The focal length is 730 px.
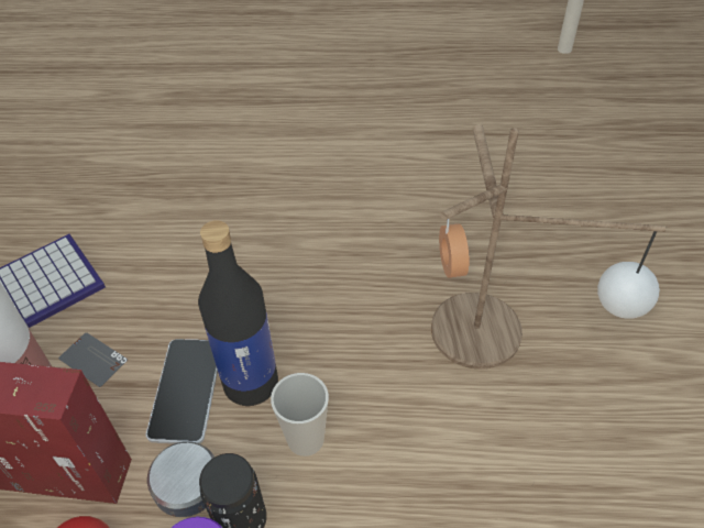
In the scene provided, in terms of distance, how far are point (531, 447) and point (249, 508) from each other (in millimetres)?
364

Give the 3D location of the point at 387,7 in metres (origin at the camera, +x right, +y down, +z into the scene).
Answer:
(0.077, -0.558, 1.588)

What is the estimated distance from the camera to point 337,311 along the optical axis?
3.482 feet

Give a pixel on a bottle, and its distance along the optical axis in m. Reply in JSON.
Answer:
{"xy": [235, 322], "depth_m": 0.822}

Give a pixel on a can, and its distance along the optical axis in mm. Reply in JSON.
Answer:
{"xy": [178, 479], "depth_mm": 863}

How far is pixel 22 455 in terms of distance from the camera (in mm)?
800

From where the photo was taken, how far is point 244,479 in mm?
773

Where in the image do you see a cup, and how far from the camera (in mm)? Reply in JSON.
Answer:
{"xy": [301, 406], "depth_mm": 916}

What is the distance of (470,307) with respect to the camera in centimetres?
104.5

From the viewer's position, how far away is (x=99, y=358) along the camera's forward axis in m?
1.015

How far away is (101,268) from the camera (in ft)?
3.682

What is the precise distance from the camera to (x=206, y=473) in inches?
30.61

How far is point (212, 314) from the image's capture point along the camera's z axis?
81.9 cm

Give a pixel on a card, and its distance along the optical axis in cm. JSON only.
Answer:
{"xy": [92, 359], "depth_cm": 101.4}

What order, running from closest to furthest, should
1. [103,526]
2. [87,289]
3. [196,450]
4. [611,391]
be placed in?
[103,526], [196,450], [611,391], [87,289]

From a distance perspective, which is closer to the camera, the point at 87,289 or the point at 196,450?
the point at 196,450

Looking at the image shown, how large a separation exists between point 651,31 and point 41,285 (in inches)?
49.70

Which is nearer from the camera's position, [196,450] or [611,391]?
[196,450]

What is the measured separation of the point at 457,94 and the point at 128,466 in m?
0.889

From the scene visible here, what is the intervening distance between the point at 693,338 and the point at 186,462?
2.298 feet

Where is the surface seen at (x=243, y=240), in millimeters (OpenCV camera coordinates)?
(-172, -38, 1155)
